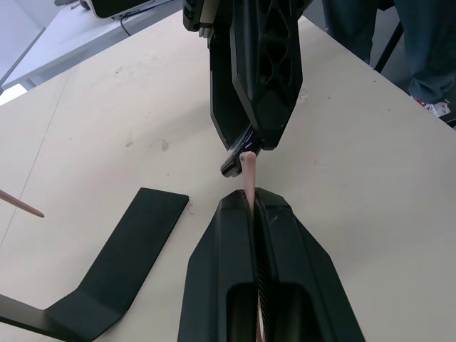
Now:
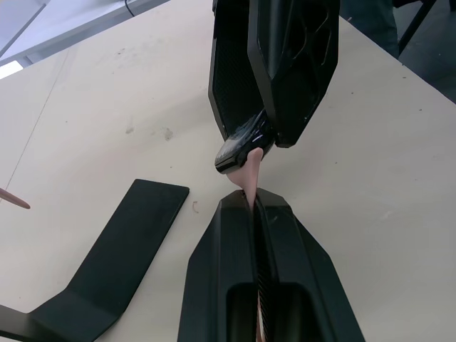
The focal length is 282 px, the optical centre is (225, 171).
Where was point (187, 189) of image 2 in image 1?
[187, 197]
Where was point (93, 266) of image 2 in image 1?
[100, 271]
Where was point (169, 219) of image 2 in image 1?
[168, 223]
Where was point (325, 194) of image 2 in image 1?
[311, 192]
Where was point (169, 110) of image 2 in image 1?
[165, 123]
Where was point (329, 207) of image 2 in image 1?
[314, 203]
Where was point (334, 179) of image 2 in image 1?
[318, 178]
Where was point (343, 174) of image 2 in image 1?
[326, 173]
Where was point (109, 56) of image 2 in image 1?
[107, 75]
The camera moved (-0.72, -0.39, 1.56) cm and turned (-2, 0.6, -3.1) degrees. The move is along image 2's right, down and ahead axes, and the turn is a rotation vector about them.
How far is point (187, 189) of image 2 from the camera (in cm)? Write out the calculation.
Same point in image 1: (187, 197)
Lens distortion: small
With the camera's turn undone = (187, 197) rotated by (2, -0.6, 3.1) degrees = (183, 185)
Disparity in x = 183 - 187 = -4 px, too small to triangulate
Estimated depth ≈ 21.2 cm
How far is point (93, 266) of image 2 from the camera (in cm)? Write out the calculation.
Same point in image 1: (100, 271)
Lens distortion: small
With the camera's turn undone = (100, 271) rotated by (2, -0.6, 3.1) degrees = (93, 254)
Disparity in y = 254 - 266 = -12 px
Pixels from centre = 254 - 171 = 83 px
Depth = (focal length · move down - pixels from centre · move ahead) / disparity = (282 · (-0.39) - 83 · 1.56) / (-12) = (-109.98 - 129.48) / (-12) = -239.46 / (-12) = 20.0 cm
